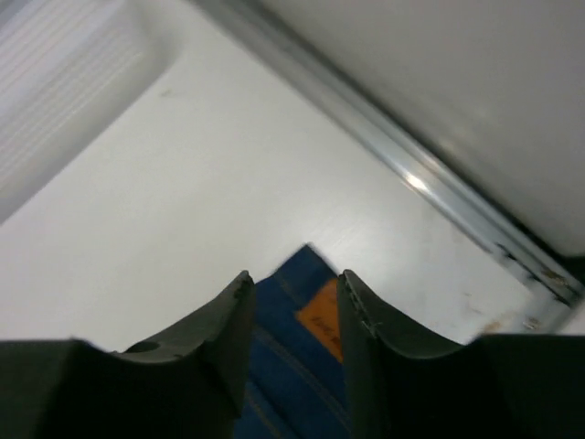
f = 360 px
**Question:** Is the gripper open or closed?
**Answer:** The gripper is partly open, with a gap between its two fingers.

**Question:** Let me know the depth of the spot at pixel (406, 142).
**Answer:** 38.6 cm.

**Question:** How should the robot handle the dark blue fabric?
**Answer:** It should pinch a fold of the fabric firmly and lift it slowly so that it doesn't slip or snag.

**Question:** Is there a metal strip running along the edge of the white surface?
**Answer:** Yes, a shiny metal strip runs diagonally along its edge.

**Question:** Say the depth of the spot at pixel (86, 270).
**Answer:** 40.4 cm.

**Question:** Of the spot at pixel (370, 101) and the denim at (282, 384), which lies nearer to the camera?
**Answer:** The denim at (282, 384).

**Question:** distance from camera to the spot at pixel (548, 147)?
**Answer:** 27.5 cm.

